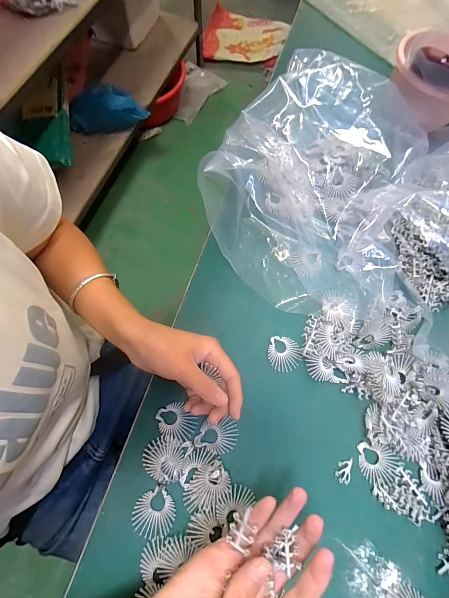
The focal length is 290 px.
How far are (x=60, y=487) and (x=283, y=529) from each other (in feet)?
0.994

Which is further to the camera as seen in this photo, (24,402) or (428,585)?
(428,585)

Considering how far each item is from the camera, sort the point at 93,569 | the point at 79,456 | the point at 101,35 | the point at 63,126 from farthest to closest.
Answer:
the point at 101,35
the point at 63,126
the point at 79,456
the point at 93,569

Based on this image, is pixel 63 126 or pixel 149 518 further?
pixel 63 126

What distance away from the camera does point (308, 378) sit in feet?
1.135

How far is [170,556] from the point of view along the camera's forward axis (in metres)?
0.275

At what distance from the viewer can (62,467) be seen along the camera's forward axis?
0.377 m

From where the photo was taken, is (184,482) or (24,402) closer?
(24,402)

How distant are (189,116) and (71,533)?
5.026ft

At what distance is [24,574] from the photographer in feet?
2.663

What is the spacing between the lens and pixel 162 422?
31.7 centimetres

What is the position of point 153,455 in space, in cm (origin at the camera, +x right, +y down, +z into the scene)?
(-7.3, 16.2, 30.5)

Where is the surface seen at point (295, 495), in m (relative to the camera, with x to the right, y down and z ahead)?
(0.053, 0.148, 0.221)

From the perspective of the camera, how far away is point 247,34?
1.494 m

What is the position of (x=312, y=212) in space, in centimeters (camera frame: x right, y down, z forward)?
(12.3, -12.1, 41.3)

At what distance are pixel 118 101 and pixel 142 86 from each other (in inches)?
11.55

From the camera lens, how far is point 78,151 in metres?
1.103

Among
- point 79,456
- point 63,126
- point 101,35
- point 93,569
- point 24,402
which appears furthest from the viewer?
point 101,35

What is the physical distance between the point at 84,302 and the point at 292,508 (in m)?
0.271

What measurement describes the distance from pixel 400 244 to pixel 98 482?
0.535m

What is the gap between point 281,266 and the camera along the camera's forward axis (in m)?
0.396

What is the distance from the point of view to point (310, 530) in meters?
0.212

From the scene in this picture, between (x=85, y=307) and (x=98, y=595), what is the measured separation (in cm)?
26.4
